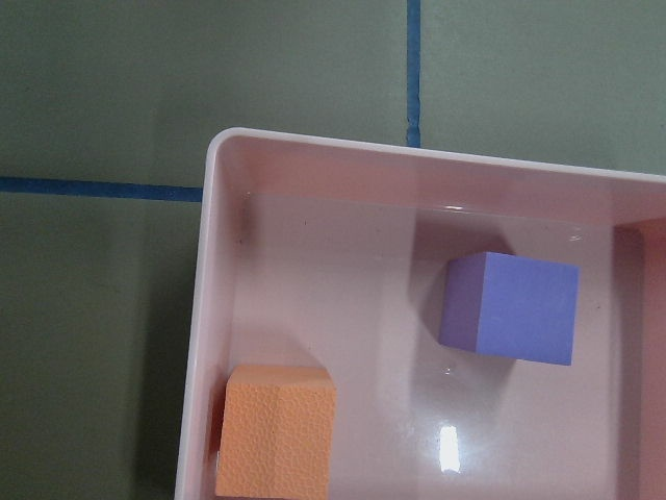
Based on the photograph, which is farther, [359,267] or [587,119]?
[587,119]

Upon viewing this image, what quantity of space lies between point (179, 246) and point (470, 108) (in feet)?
0.768

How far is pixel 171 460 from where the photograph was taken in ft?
1.039

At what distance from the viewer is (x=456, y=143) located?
1.178 feet

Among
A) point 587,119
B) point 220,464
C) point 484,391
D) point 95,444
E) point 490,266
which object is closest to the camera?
point 220,464

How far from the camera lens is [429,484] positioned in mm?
334

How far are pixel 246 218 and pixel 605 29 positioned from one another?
319mm

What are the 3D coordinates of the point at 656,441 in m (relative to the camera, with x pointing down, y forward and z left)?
(0.135, 0.344, -0.231)

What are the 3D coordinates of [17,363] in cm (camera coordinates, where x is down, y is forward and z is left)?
(7.1, 31.0, 20.3)

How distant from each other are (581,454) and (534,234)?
163 millimetres

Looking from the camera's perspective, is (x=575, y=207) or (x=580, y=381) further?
(x=580, y=381)

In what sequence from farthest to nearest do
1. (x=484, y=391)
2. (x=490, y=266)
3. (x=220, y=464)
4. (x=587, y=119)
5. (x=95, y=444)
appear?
1. (x=587, y=119)
2. (x=484, y=391)
3. (x=95, y=444)
4. (x=490, y=266)
5. (x=220, y=464)

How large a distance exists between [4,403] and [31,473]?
48 mm

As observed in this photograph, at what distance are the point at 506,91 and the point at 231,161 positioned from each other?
0.740 feet

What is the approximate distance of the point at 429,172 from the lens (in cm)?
27.1

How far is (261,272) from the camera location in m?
0.332

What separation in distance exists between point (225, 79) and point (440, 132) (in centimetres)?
16.0

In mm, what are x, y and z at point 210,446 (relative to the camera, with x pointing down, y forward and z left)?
(109, 272, 69)

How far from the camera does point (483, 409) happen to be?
34.3 cm

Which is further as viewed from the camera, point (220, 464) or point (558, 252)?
point (558, 252)

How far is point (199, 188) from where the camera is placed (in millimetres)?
333

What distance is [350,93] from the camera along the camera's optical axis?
0.352 metres

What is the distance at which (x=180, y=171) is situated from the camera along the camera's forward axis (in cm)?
33.2
